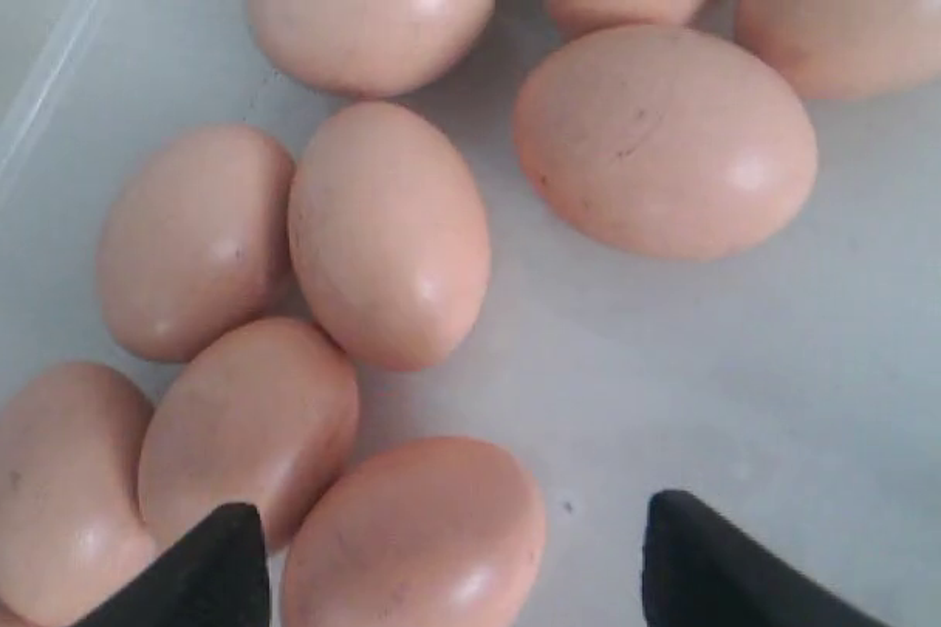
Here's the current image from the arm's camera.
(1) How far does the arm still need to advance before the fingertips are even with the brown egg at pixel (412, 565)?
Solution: 13 millimetres
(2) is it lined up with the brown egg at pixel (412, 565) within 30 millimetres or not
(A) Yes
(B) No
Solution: A
